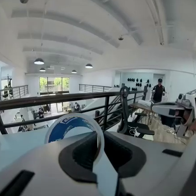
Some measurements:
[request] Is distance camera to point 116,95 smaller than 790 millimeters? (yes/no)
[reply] No.
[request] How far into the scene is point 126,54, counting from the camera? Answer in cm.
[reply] 353.1 centimeters.
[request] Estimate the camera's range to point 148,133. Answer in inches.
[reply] 25.3 inches.
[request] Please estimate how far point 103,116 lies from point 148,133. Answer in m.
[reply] 0.732 meters.
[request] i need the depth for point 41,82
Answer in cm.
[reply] 564.0 centimeters.
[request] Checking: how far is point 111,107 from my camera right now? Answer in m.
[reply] 3.689 meters.
